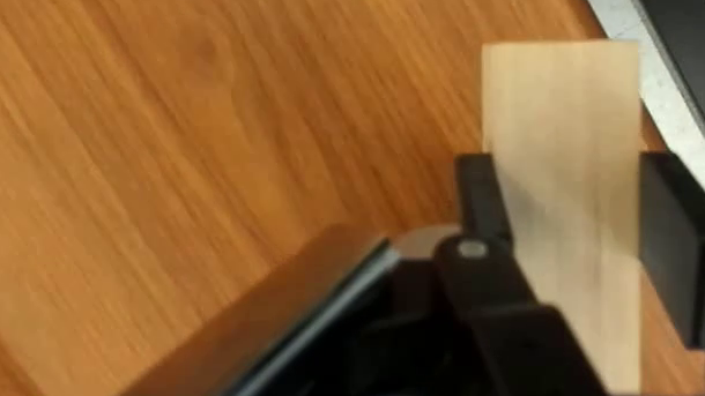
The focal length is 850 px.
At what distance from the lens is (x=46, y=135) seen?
311mm

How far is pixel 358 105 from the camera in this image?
0.296m

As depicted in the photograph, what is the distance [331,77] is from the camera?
0.966 ft

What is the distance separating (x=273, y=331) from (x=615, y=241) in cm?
9.4

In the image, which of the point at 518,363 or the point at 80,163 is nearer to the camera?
the point at 518,363

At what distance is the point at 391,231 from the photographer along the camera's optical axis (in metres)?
0.307

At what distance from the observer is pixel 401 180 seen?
0.301 metres

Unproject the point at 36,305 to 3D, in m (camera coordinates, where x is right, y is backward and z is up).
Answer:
(-0.115, -0.330, -0.038)

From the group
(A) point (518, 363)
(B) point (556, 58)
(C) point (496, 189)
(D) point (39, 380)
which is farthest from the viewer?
(D) point (39, 380)

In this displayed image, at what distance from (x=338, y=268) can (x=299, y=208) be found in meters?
0.189

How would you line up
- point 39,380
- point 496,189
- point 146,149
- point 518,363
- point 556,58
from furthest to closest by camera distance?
1. point 39,380
2. point 146,149
3. point 556,58
4. point 496,189
5. point 518,363

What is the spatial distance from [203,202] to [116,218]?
0.107 feet

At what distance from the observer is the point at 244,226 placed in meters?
0.313

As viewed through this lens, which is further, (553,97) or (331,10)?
(331,10)

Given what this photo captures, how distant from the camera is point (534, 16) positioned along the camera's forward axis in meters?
0.282

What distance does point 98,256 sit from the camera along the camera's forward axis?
0.322m

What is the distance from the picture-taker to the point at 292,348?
106mm

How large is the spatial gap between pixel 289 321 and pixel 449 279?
0.078 ft

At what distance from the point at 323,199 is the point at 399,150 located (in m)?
0.033

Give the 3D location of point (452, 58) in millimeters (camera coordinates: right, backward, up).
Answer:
(35, -288, 48)

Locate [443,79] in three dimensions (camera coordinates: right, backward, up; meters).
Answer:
(0.032, -0.291, 0.041)

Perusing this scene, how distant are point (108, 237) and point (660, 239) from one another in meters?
0.221

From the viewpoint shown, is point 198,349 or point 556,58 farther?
point 556,58
